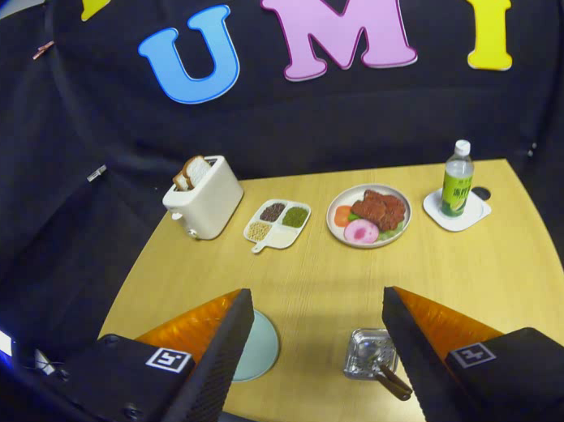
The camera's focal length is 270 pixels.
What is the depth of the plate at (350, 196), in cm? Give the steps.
Real span ≈ 20.8 cm
Edge pixels: (327, 216), (411, 216)
Span in pixels = 411 - 327 = 84 px
Depth = focal length · real span / span in pixels = 270 · 20.8 / 84 = 66.9 cm
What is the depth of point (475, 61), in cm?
58.4
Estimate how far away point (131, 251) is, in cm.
101.1
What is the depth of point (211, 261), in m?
0.64
